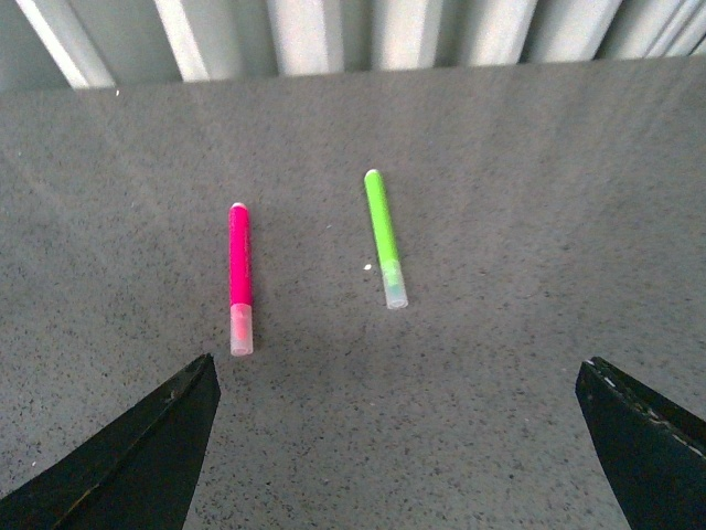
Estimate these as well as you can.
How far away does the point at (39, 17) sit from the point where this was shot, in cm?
Approximately 40.8 cm.

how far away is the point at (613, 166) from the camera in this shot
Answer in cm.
Approximately 40.8 cm.

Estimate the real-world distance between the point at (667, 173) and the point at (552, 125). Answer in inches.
Approximately 4.5 in.

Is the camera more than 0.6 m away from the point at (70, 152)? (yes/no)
No.

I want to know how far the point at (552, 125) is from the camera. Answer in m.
Approximately 0.438 m.

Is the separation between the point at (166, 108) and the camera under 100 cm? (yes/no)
Yes.

